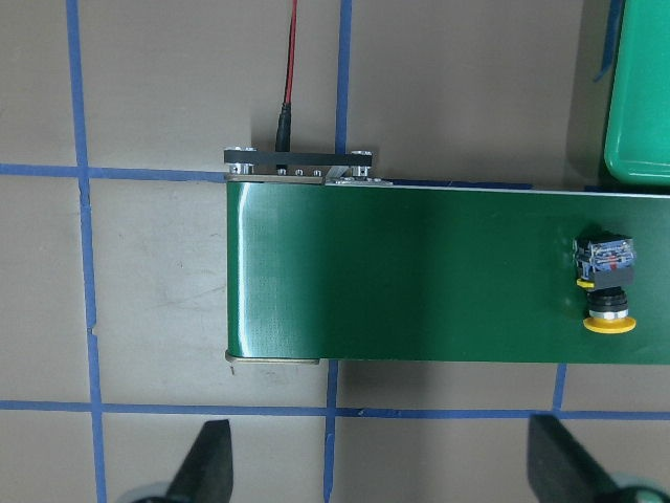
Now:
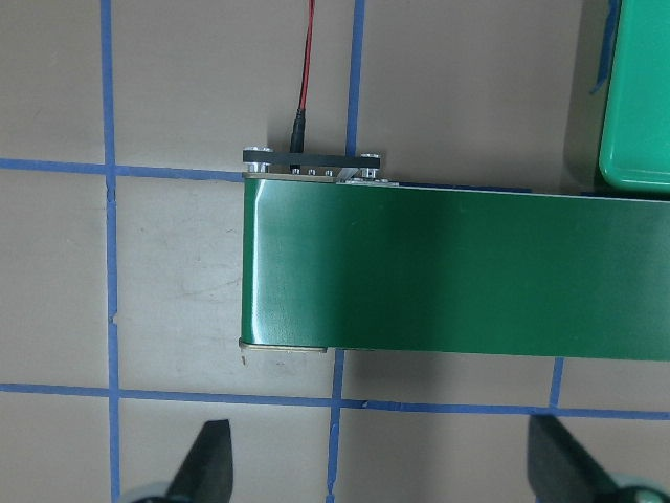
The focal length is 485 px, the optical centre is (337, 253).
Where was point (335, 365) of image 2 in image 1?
[329, 373]
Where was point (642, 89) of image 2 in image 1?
[648, 76]
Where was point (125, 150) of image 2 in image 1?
[98, 151]
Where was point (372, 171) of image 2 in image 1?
[364, 169]
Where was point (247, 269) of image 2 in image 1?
[232, 278]
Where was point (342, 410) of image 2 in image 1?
[337, 419]
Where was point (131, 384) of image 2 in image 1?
[114, 397]
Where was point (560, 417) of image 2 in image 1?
[563, 419]
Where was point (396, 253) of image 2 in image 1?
[390, 257]
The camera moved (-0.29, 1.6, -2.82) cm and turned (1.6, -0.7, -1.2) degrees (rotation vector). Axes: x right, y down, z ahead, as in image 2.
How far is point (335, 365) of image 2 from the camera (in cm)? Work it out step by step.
In image 1: (329, 373)
Lens distortion: small
With the camera's turn undone = (329, 373) rotated by (-1.6, 0.7, 1.2) degrees = (332, 387)
Shift in y = 387 - 365 = 22 px
Pixels from centre = 387 - 253 = 134 px
Depth = (focal length * move down - pixels from centre * move ahead) / shift = (485 * 1.6 - 134 * (-2.82)) / 22 = (776 - (-377.88)) / 22 = 1153.88 / 22 = 52.4 cm
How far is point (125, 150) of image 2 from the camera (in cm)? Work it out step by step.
In image 1: (98, 151)
Lens distortion: small
With the camera's turn undone = (98, 151) rotated by (-1.6, 0.7, 1.2) degrees = (109, 161)
Shift in x = 109 - 125 = -16 px
Pixels from centre = 109 - 337 = -228 px
Depth = (focal length * move right - pixels from centre * move ahead) / shift = (485 * (-0.29) - (-228) * (-2.82)) / (-16) = (-140.65 - 642.96) / (-16) = -783.61 / (-16) = 49.0 cm
